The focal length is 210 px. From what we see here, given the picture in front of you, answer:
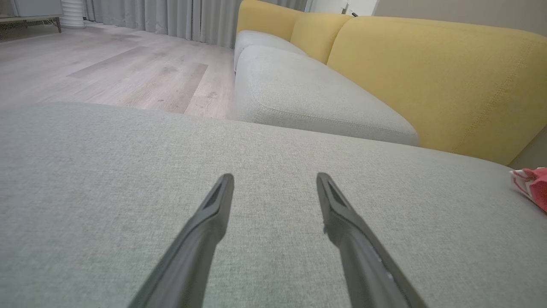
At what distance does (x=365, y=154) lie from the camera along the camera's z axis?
311mm

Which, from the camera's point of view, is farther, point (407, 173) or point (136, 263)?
point (407, 173)

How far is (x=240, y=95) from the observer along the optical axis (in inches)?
27.68

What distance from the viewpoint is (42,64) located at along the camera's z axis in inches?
47.69

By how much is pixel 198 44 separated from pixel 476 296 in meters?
3.42

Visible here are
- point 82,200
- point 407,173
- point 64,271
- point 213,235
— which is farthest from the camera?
point 407,173

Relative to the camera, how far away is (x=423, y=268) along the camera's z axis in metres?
0.16

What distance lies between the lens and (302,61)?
1.05 metres

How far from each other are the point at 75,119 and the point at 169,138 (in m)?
0.12

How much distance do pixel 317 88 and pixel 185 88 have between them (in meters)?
1.07

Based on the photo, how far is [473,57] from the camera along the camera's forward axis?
0.57 m

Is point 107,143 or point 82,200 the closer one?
point 82,200

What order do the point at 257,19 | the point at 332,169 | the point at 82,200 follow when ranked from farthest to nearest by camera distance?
the point at 257,19
the point at 332,169
the point at 82,200

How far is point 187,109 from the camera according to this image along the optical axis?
1.15 meters

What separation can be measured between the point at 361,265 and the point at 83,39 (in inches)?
110.23

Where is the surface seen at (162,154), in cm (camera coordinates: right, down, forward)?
(-11.2, -0.8, 20.9)

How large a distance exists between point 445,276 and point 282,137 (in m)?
0.23

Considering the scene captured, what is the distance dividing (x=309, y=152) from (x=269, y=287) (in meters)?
0.18

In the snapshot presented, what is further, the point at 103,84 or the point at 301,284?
the point at 103,84

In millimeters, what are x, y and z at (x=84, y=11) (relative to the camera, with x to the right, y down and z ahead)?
(-2496, -1997, 2586)

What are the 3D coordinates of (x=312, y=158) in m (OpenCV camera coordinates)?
(0.049, -0.005, 0.262)

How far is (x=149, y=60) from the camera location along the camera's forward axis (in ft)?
5.63

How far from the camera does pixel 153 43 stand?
2264 millimetres
